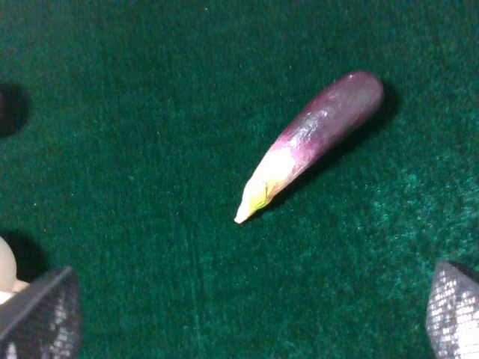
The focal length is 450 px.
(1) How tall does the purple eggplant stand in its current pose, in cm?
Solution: It's 4.2 centimetres tall.
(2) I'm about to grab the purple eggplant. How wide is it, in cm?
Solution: It measures about 4.0 centimetres.
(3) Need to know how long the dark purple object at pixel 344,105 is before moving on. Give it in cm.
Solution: 9.4 centimetres.
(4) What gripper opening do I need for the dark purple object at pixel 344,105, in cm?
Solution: I'd put it at 4.2 centimetres.
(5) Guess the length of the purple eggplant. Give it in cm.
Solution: I'd put the purple eggplant at 15.1 centimetres.
